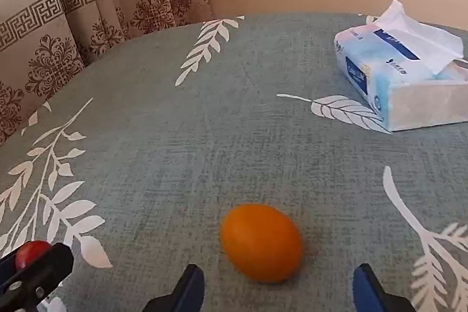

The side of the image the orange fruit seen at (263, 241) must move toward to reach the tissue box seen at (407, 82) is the right.
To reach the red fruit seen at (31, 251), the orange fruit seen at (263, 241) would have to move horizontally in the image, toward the left.
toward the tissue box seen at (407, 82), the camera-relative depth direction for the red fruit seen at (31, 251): farther
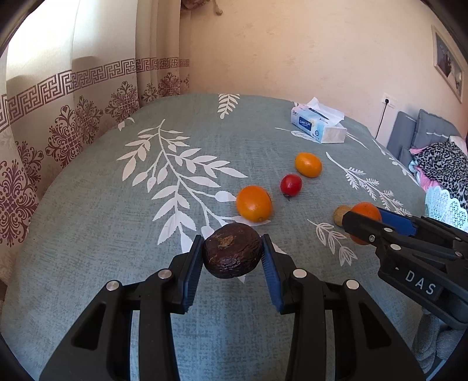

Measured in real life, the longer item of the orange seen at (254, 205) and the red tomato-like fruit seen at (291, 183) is the orange.
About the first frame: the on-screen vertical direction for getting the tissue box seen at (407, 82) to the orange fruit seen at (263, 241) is down
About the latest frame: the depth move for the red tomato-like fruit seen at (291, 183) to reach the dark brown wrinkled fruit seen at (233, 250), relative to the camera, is closer
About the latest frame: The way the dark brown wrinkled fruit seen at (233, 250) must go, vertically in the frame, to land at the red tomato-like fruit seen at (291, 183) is up.
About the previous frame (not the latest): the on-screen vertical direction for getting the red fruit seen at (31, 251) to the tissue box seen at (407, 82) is up
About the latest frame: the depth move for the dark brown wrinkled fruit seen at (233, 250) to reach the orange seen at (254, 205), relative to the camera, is farther
